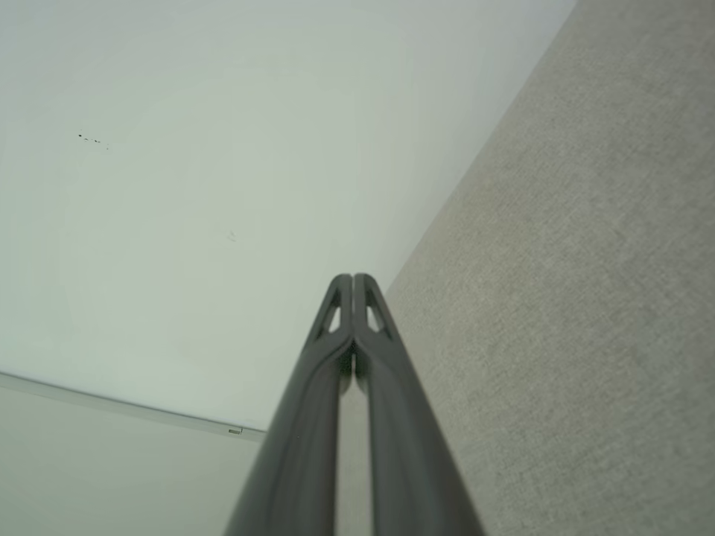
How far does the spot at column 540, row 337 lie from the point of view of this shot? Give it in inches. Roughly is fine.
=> 8 inches
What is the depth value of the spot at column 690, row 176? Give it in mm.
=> 164 millimeters
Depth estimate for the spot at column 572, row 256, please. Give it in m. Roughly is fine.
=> 0.21 meters
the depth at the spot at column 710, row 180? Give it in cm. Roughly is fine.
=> 16 centimeters
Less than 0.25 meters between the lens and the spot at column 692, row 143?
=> Yes
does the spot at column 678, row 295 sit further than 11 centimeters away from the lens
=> Yes
